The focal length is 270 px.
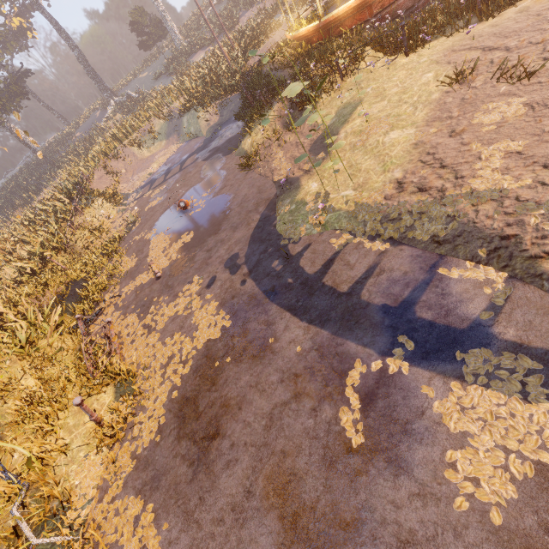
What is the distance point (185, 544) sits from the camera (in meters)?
3.83

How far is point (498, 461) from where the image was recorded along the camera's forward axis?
282cm

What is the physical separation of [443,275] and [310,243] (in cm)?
283

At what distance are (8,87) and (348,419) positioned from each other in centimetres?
4785

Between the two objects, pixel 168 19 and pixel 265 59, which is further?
pixel 168 19

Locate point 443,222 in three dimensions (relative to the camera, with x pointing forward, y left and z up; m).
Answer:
(4.61, -2.83, 0.87)

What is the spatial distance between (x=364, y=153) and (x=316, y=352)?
16.9ft

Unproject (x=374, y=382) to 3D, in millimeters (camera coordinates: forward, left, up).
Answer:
(3885, -1414, -1524)

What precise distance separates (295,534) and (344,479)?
0.86 meters

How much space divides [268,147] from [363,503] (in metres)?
10.7

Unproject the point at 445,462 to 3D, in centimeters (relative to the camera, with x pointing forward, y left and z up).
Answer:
(303, -189, -208)

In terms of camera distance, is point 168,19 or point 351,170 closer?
point 351,170

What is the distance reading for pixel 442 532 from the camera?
108 inches

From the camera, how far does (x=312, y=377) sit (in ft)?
14.4

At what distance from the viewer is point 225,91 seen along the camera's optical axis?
61.3 ft

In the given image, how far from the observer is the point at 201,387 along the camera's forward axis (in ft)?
17.7

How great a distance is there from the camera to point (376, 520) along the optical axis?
3.03 m

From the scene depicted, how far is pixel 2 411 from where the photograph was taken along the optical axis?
679cm

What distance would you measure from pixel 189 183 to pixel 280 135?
566 centimetres

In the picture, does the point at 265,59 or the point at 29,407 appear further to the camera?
the point at 29,407

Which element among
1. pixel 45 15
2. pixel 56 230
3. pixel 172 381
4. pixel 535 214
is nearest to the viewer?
pixel 535 214

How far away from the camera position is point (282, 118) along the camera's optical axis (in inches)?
454

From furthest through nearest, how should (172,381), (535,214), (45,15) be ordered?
1. (45,15)
2. (172,381)
3. (535,214)
